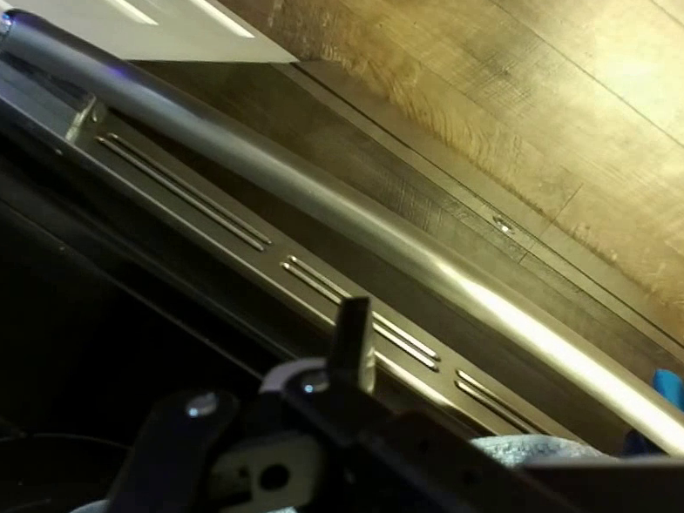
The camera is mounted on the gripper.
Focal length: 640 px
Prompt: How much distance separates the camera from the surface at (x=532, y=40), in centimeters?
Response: roughly 112.4 cm

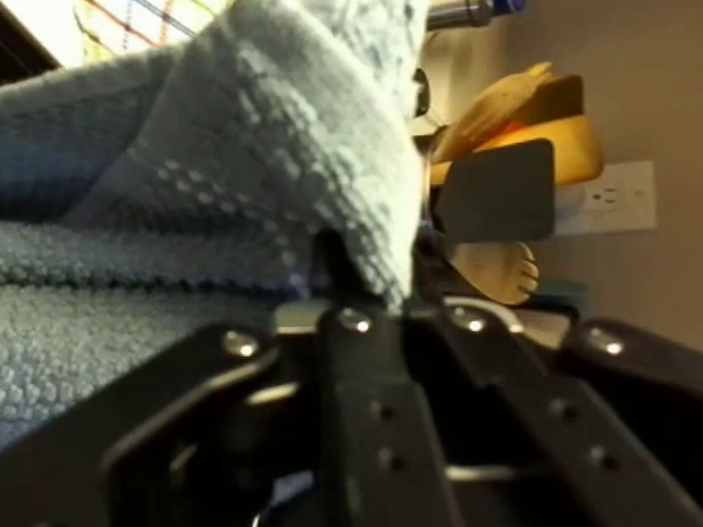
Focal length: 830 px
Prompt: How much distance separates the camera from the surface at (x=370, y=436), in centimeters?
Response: roughly 9.7 cm

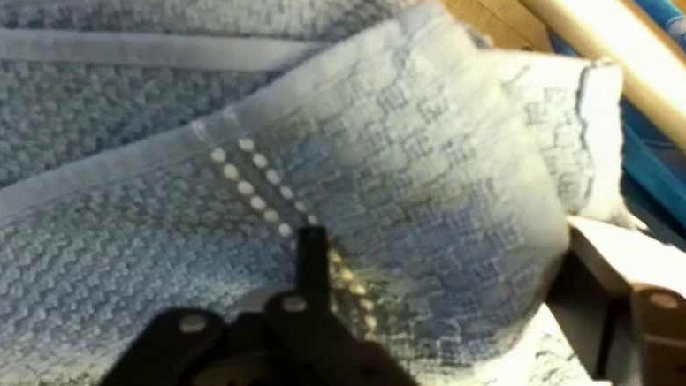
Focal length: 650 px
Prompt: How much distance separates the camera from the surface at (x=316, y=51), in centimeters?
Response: roughly 14.3 cm

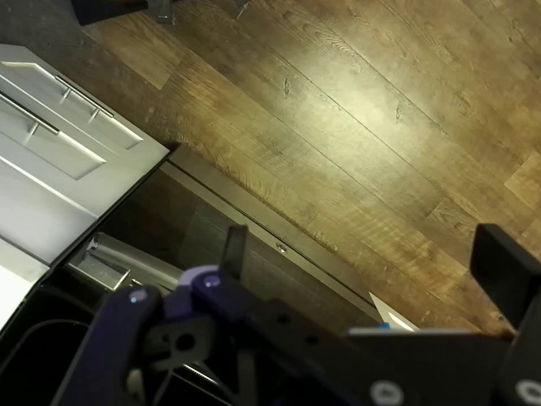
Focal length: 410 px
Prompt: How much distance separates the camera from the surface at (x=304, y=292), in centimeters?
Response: roughly 105.4 cm

